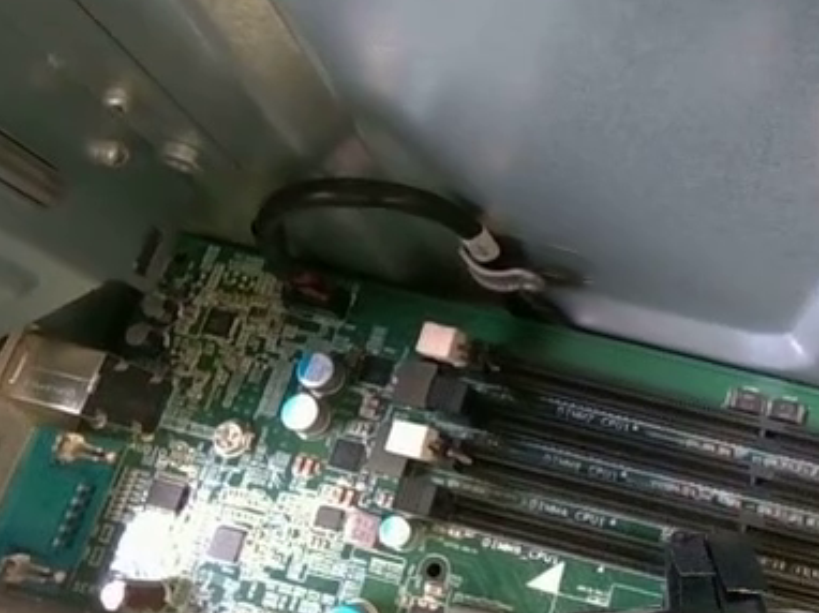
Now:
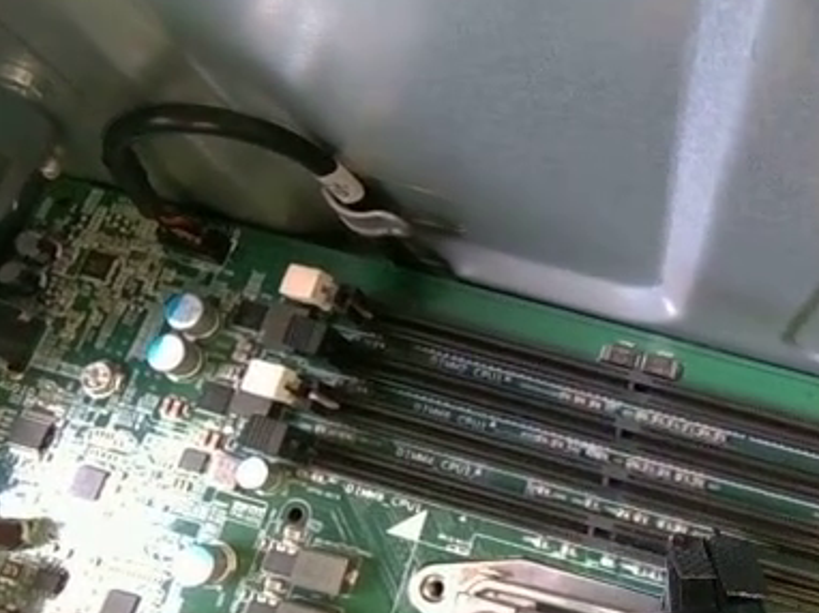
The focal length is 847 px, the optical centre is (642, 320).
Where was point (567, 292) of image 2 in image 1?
[690, 339]
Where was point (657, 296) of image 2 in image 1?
[787, 344]
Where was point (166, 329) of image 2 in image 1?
[295, 386]
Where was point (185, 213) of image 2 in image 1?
[310, 270]
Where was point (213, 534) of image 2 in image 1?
[353, 592]
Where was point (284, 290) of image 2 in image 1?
[419, 348]
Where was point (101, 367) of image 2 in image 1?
[232, 427]
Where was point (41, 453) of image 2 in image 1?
[178, 514]
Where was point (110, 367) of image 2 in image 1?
[240, 426]
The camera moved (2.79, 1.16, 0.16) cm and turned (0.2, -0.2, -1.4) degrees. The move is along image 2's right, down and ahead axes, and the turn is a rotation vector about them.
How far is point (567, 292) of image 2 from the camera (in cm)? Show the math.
In image 1: (690, 339)
Lens distortion: small
Corrected for the turn = (690, 339) rotated by (-0.2, 0.2, 1.4) degrees = (692, 343)
Disparity in x = 692 − 567 = 125 px
Pixels from centre = 692 − 642 = 50 px
Depth = (focal length × move right − pixels from centre × move ahead) ÷ disparity = (847 × 2.79 − 50 × 0.16) ÷ 125 = (2363.13 − 8) ÷ 125 = 2355.13 ÷ 125 = 18.8 cm
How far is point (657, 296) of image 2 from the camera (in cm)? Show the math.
In image 1: (787, 344)
Lens distortion: small
Corrected for the turn = (787, 344) rotated by (-0.2, 0.2, 1.4) degrees = (789, 351)
Disparity in x = 789 − 657 = 132 px
Pixels from centre = 789 − 642 = 147 px
Depth = (focal length × move right − pixels from centre × move ahead) ÷ disparity = (847 × 2.79 − 147 × 0.16) ÷ 132 = (2363.13 − 23.52) ÷ 132 = 2339.61 ÷ 132 = 17.7 cm
